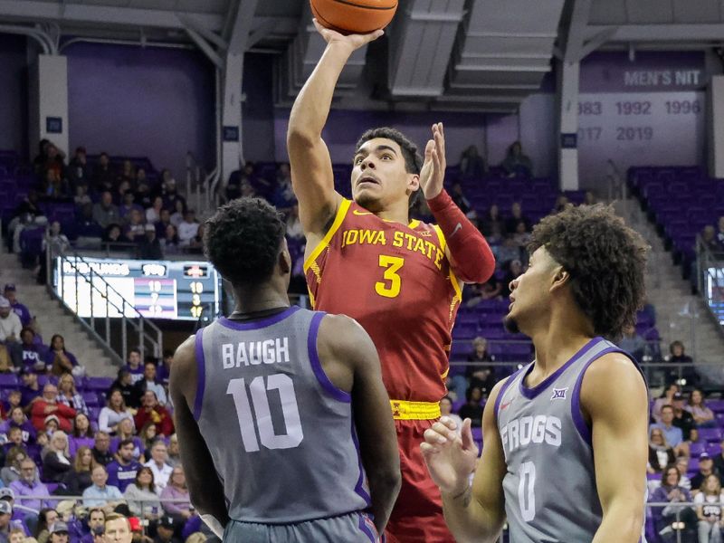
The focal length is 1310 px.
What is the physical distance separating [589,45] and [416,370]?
18.8 metres

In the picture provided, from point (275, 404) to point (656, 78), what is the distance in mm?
22349

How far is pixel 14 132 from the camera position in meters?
22.0

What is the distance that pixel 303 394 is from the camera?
377cm

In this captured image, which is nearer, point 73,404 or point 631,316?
point 631,316

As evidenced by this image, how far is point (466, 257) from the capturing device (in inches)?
206

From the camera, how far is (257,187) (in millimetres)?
21141

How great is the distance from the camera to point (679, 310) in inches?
770

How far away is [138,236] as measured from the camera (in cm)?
1845

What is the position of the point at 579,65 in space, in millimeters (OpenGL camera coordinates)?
(4105, 3883, -24641)

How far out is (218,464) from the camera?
395 cm

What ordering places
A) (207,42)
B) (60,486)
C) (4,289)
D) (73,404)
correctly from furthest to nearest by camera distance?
(207,42)
(4,289)
(73,404)
(60,486)

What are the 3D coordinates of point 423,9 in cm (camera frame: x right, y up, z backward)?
(96, 411, -2048)

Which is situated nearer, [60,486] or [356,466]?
[356,466]

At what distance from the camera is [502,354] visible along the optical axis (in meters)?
16.6

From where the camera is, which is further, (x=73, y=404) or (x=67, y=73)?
(x=67, y=73)

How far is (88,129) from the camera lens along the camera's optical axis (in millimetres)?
22703

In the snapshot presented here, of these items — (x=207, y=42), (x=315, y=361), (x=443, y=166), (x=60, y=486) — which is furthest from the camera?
(x=207, y=42)

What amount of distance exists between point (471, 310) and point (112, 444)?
7.19 metres

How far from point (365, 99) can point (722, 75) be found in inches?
268

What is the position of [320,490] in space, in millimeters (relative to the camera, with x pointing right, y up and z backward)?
(-119, -634, -3791)

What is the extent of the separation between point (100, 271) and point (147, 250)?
0.72m

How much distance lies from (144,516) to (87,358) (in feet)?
24.0
